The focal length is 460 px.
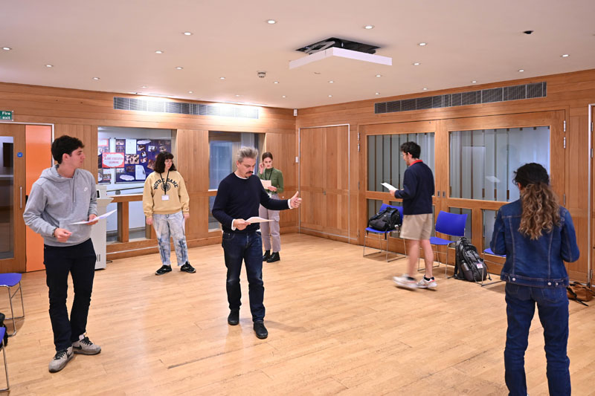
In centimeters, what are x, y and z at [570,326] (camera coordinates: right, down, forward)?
(271, 127, 454)

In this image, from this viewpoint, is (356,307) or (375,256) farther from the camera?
(375,256)

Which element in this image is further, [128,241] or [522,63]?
[128,241]

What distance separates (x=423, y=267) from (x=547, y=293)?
455 cm

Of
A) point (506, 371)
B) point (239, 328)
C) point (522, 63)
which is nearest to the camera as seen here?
point (506, 371)

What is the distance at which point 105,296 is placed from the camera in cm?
555

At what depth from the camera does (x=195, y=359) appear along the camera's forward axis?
375 cm

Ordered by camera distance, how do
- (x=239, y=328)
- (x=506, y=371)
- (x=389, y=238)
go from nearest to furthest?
(x=506, y=371), (x=239, y=328), (x=389, y=238)

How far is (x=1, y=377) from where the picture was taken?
135 inches

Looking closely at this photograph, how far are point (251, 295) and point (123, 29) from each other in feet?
8.74

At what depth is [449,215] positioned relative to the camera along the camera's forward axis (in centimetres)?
688

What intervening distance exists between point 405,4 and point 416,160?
8.85ft

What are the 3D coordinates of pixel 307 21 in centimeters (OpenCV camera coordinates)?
(8, -148, 382)

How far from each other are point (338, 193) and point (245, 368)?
6.06 metres

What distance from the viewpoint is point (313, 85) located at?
271 inches

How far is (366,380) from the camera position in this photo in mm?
3402

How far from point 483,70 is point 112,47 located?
441 cm

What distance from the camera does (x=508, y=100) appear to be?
256 inches

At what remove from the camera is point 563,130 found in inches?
235

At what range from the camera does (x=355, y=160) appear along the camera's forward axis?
29.3 feet

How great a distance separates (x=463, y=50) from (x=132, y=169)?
5.92m

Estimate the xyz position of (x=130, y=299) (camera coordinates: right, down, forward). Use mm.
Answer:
(-1993, 1207, 5465)

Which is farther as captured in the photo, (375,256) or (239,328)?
(375,256)
